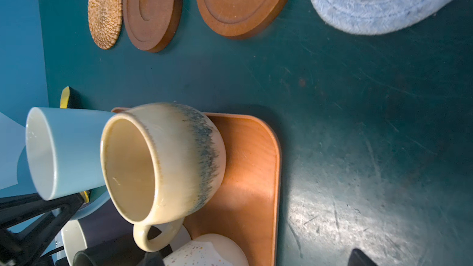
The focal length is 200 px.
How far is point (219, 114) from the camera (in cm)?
21.0
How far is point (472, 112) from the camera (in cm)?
12.1
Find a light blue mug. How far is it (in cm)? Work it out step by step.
Position in the image: (63, 132)
Edges: (66, 195), (70, 109)
Apparent size = √((70 - 66)² + (195 - 109)²) = 86 px
Physical size ≈ 7.7 cm
Distance from the camera = focal length × physical size / apparent size = 200 × 7.7 / 86 = 17.9 cm
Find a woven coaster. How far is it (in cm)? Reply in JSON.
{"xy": [104, 5], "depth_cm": 31.9}
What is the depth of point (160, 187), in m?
0.145
